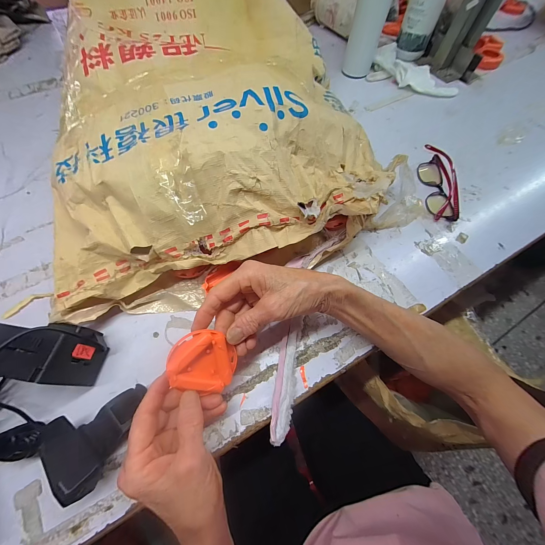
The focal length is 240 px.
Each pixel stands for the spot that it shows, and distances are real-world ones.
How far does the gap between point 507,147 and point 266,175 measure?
51.2 centimetres

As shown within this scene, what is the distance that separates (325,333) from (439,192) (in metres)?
0.32

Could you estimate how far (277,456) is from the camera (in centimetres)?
45.9

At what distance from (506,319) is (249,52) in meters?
1.49

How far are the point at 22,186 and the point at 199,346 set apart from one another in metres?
0.47

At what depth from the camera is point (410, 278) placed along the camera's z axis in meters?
0.33

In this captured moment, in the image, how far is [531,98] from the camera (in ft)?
1.84

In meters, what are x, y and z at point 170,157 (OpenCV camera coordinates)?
(-0.107, -0.121, 0.250)

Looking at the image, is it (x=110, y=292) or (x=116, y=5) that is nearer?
(x=110, y=292)

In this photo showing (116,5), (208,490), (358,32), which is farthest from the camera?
(358,32)

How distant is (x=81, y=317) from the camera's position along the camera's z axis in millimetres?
268

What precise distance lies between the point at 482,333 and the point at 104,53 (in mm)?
810

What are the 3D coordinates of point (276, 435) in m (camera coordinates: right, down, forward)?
(0.004, 0.166, 0.241)

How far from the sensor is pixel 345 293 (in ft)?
0.77

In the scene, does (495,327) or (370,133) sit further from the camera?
(495,327)

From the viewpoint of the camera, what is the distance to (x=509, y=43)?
27.14 inches

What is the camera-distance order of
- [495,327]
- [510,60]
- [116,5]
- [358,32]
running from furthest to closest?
1. [495,327]
2. [510,60]
3. [358,32]
4. [116,5]

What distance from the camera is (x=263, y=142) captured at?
26.8cm

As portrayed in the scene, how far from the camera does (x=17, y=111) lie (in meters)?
0.51

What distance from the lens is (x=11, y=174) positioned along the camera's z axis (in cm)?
42.6

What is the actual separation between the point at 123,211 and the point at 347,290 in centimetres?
25.6

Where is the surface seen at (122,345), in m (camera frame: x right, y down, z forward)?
(-0.183, 0.088, 0.289)

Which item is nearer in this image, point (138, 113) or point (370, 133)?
point (138, 113)
